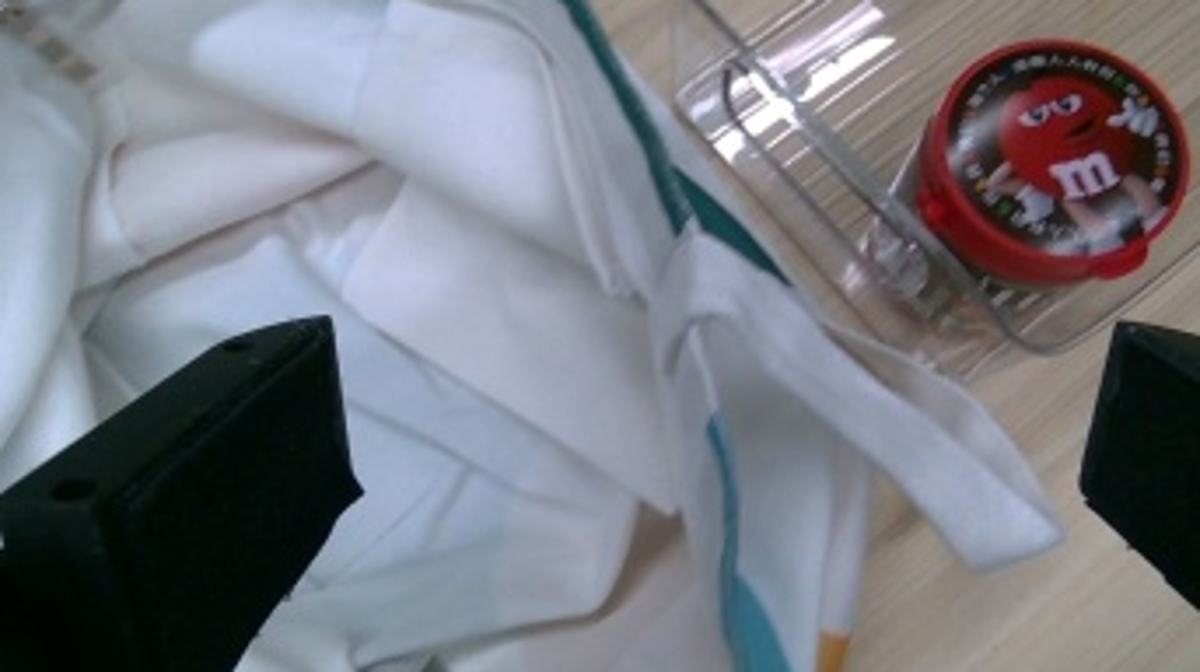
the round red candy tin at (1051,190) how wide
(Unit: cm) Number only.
6.2
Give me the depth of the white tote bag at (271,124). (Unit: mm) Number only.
264
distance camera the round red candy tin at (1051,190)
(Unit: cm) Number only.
18.9
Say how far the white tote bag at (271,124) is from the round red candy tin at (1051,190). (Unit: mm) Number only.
248
